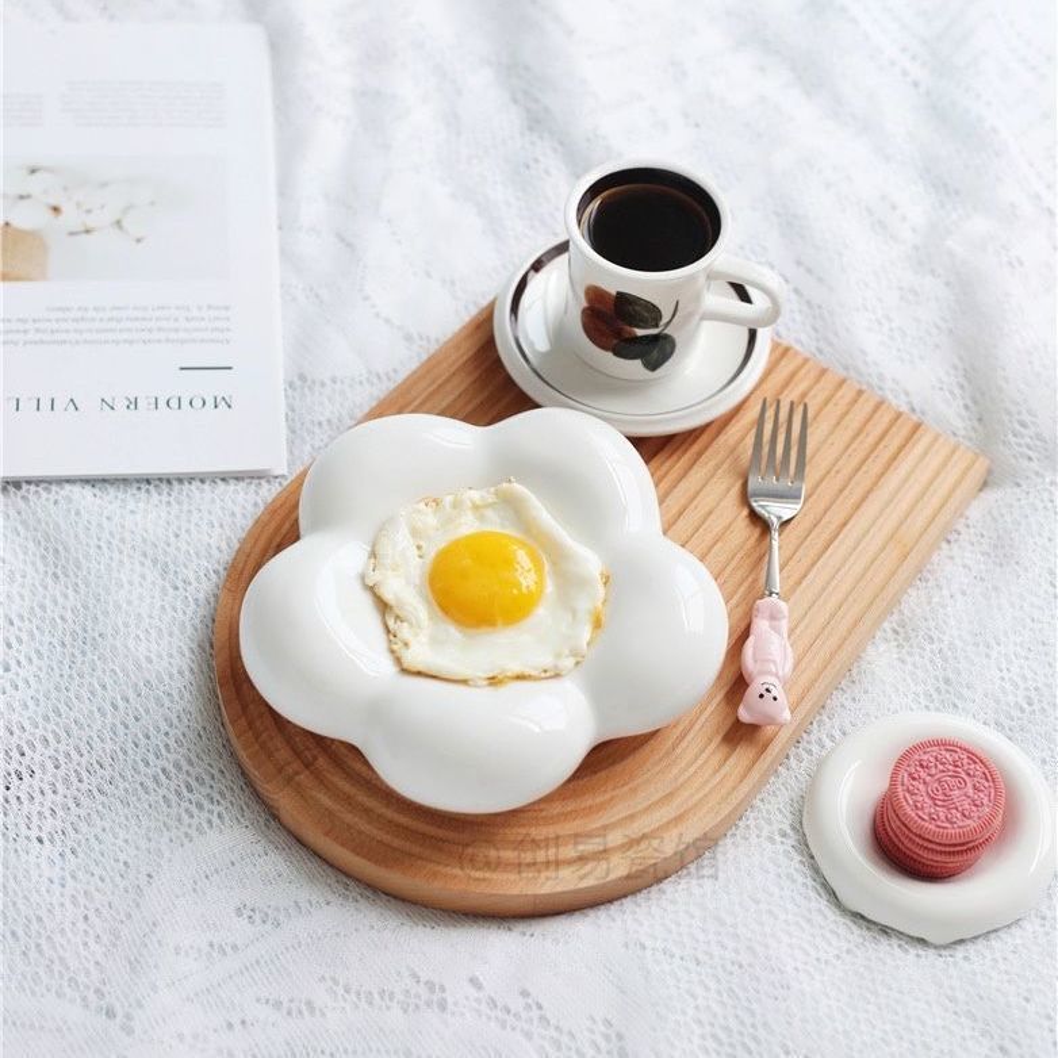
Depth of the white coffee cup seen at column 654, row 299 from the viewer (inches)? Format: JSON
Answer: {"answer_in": 33.5}
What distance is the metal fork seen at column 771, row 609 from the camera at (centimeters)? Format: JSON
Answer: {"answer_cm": 83.3}
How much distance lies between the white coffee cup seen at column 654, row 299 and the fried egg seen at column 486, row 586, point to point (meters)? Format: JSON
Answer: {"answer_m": 0.143}
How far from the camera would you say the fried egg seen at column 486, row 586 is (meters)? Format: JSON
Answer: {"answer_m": 0.792}
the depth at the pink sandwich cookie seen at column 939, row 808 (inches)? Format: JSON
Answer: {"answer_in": 30.8}
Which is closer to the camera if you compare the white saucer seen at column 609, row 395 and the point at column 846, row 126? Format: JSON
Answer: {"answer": "white saucer seen at column 609, row 395"}
